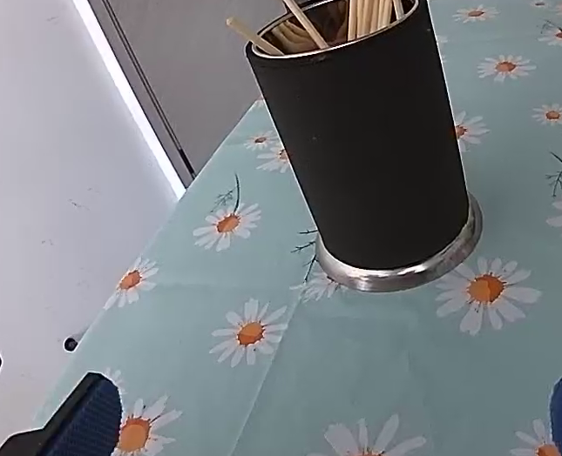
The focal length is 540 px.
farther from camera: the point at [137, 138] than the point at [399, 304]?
yes
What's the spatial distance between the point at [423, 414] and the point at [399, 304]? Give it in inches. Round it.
approximately 3 inches
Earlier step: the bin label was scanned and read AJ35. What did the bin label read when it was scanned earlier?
AJ35
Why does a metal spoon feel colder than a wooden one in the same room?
Metal conducts heat away from your hand faster than wood does.
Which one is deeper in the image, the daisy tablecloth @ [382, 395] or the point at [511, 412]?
the daisy tablecloth @ [382, 395]
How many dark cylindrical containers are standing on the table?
Just one
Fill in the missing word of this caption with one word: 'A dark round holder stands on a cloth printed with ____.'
Daisies
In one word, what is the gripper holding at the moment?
Nothing
